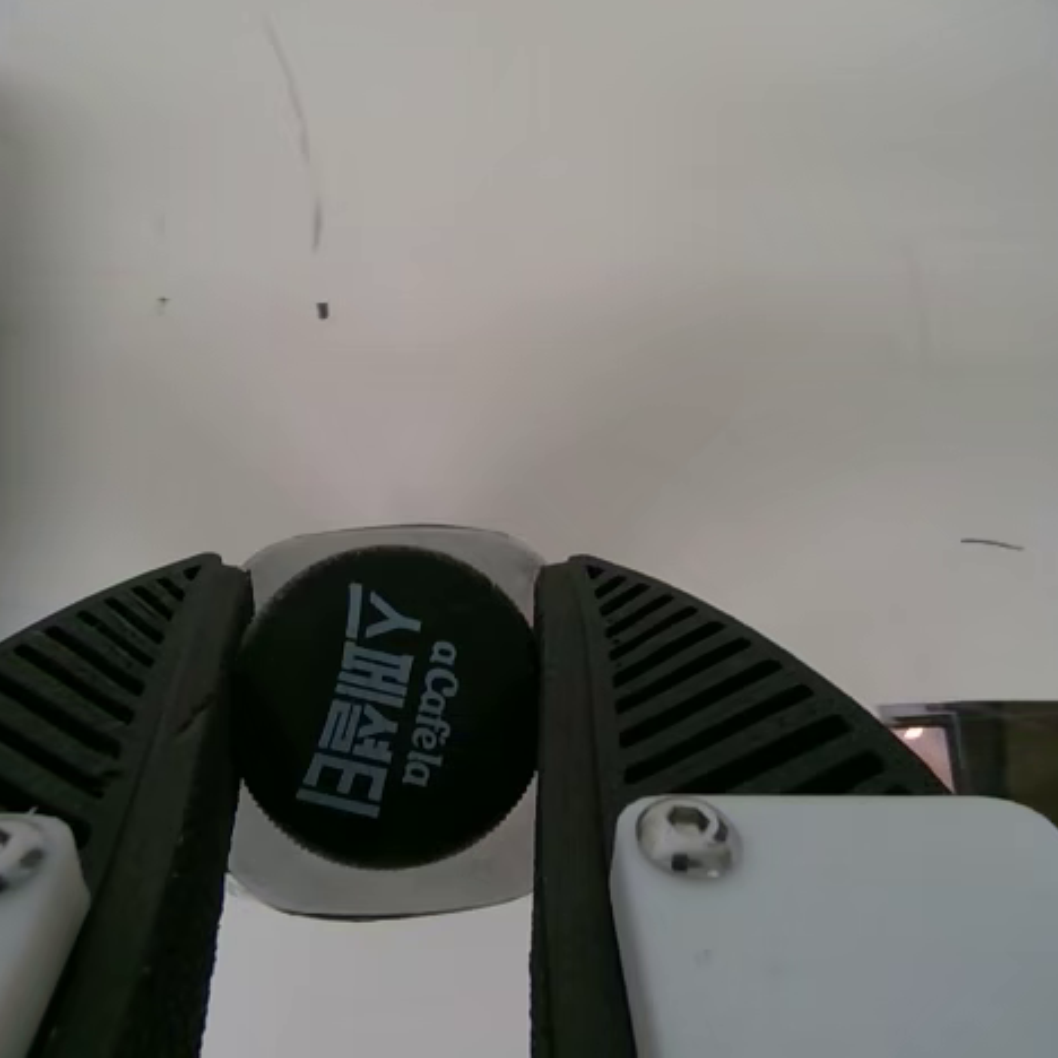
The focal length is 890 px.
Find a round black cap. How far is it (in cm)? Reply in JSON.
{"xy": [387, 679], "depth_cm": 10.6}
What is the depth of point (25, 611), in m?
0.287
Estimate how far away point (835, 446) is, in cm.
31.8
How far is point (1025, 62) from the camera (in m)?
0.365
